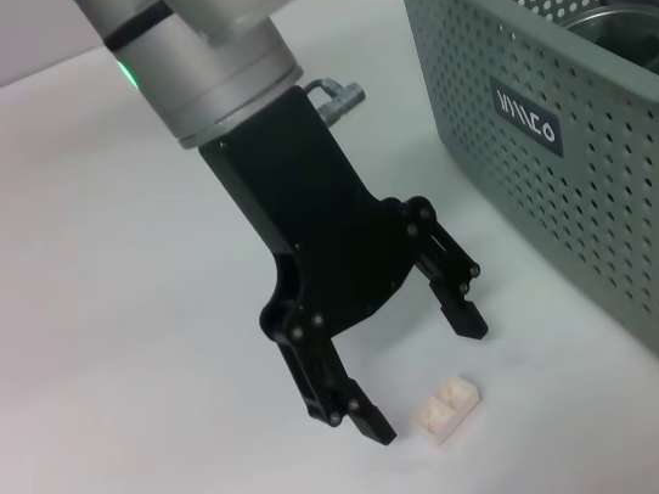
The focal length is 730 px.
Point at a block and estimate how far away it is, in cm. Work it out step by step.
Location: (449, 407)
Opposite edges: (426, 429), (473, 383)
Size in the image = √((473 - 426)² + (429 - 383)²) = 66 px
Actual size ≈ 3.0 cm
Depth = focal length × actual size / size in the image = 730 × 3.0 / 66 = 33.2 cm
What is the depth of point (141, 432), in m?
0.38
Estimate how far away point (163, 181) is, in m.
0.55
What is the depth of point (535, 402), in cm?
34.0
